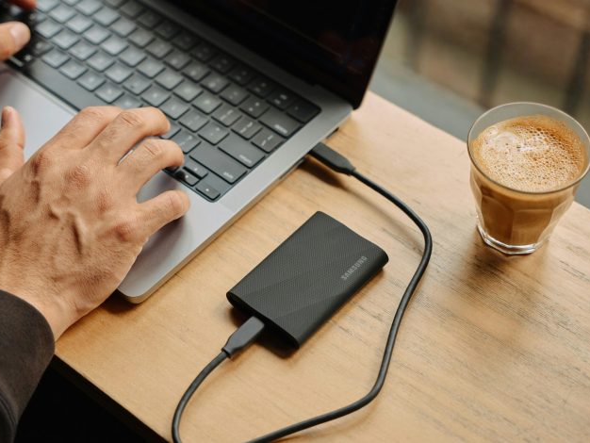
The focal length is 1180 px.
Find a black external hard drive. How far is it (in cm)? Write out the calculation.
Location: (308, 278)
Endpoints: (250, 314), (367, 240)
Span in pixels = sqrt((367 - 250)^2 + (314 - 240)^2) = 138 px
True span ≈ 8.9 cm
Depth = focal length * true span / span in pixels = 1180 * 8.9 / 138 = 76.1 cm
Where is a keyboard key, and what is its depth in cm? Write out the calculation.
Location: (61, 86)
Endpoints: (27, 66), (102, 104)
Span in pixels = sqrt((102 - 27)^2 + (104 - 66)^2) = 84 px
True span ≈ 6.1 cm
Depth = focal length * true span / span in pixels = 1180 * 6.1 / 84 = 85.7 cm
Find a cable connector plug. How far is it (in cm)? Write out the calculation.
Location: (332, 158)
Endpoints: (313, 147), (352, 172)
Span in pixels = sqrt((352 - 313)^2 + (172 - 147)^2) = 46 px
True span ≈ 3.3 cm
Depth = focal length * true span / span in pixels = 1180 * 3.3 / 46 = 84.7 cm
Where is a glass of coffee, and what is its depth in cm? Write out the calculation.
Location: (525, 172)
Endpoints: (506, 252), (540, 105)
Span in pixels = sqrt((540 - 506)^2 + (252 - 105)^2) = 151 px
True span ≈ 9.7 cm
Depth = focal length * true span / span in pixels = 1180 * 9.7 / 151 = 75.8 cm
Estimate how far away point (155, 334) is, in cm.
74.7
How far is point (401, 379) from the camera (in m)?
0.733
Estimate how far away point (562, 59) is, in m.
1.052
